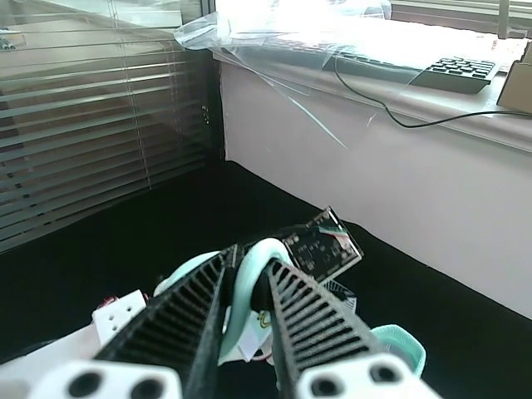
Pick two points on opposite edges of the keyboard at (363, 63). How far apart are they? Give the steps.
Actual size: about 36.7 cm
Endpoints: (246, 50), (492, 79)
Size in pixels = sqrt((492 - 246)^2 + (79 - 50)^2) = 248 px
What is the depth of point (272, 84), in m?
0.66
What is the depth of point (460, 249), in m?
0.55
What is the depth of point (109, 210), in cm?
75.8
